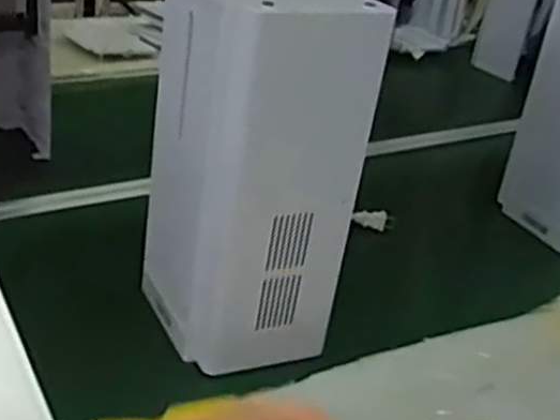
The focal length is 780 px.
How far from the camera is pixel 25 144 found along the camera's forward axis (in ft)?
3.612

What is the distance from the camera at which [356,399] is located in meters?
0.718

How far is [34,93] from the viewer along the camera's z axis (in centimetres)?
110.0

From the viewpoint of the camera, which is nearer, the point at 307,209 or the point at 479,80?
the point at 307,209

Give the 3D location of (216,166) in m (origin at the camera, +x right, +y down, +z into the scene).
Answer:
(-0.055, -0.038, 0.670)

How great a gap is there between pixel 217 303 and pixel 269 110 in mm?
183

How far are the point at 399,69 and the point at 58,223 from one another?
1.122 metres

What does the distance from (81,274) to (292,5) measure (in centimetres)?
53.0

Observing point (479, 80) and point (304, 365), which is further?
point (479, 80)

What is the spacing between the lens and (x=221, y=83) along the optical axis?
0.635 m

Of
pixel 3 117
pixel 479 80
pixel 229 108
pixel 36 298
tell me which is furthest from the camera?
pixel 479 80

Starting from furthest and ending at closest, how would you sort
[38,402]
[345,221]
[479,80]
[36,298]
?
[479,80]
[36,298]
[345,221]
[38,402]

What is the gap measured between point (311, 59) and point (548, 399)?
39.3 centimetres

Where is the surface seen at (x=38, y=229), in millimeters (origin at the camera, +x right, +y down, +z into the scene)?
(-315, 26, 986)

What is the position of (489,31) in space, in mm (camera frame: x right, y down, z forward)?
(458, -393, 1765)

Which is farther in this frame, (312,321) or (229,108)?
(312,321)

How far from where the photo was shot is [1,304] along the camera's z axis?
18.8cm

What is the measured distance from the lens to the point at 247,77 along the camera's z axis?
0.622 metres

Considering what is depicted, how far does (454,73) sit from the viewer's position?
1821 millimetres

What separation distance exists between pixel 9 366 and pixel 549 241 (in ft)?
3.296

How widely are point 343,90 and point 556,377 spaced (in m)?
0.348

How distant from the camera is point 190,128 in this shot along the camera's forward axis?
27.05 inches

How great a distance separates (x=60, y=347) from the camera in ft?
3.223
